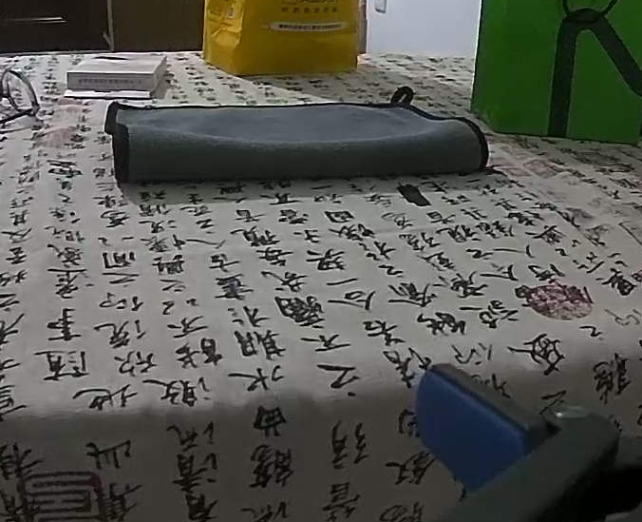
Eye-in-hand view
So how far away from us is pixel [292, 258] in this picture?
Roughly 402 mm.
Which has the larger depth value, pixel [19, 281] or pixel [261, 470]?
Farther: pixel [19, 281]
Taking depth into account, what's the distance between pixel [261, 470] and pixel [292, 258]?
About 145 mm.
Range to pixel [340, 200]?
The depth is 487 mm.
